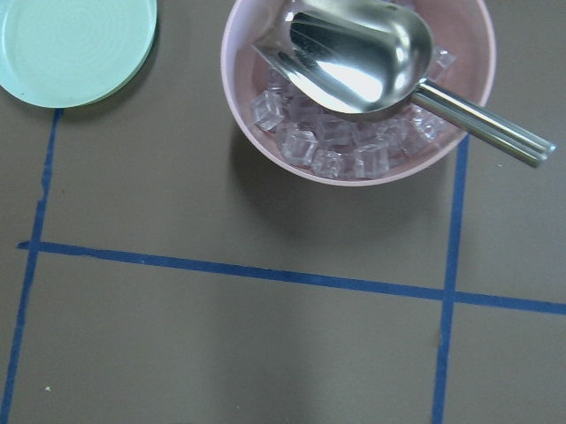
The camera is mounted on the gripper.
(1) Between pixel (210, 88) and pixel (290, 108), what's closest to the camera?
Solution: pixel (290, 108)
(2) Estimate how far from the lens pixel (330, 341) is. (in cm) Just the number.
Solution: 37.0
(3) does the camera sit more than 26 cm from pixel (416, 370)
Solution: Yes
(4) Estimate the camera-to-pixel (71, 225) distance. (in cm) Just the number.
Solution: 40.4
